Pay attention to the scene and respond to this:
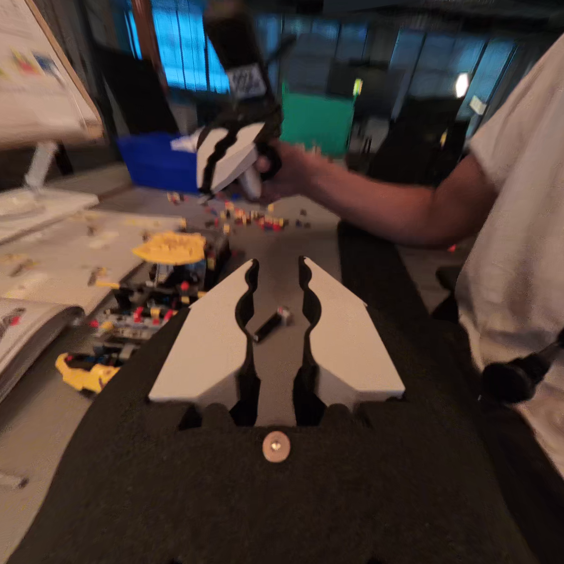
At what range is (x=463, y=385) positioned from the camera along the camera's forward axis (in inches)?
7.84

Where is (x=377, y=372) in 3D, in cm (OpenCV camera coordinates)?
(2.8, 2.6, 6.9)

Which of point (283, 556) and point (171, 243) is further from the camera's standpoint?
point (171, 243)

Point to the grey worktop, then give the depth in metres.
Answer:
(274, 241), 0.420 metres

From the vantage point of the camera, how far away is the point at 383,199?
34.8 cm

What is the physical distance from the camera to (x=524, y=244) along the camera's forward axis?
0.690 ft

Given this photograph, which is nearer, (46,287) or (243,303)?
(243,303)

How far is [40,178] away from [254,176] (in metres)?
0.476

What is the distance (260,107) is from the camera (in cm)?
26.9

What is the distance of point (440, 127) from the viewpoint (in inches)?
38.99

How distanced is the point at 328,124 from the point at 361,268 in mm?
1267

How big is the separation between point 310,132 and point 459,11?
5.795m

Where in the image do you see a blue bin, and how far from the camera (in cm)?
(155, 162), 54.1 cm

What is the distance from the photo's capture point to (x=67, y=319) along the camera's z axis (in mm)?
220

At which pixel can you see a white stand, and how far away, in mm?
[40, 167], 432 mm

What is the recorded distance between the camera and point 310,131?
131.3 cm

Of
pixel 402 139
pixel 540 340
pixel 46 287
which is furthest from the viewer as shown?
pixel 402 139

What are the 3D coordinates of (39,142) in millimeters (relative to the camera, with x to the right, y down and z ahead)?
(-365, -211, 356)

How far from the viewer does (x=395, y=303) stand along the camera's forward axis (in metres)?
0.279

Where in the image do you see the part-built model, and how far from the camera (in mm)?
(158, 293), 230 mm

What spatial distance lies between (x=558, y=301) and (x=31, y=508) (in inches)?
14.74

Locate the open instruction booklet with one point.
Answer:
(52, 274)
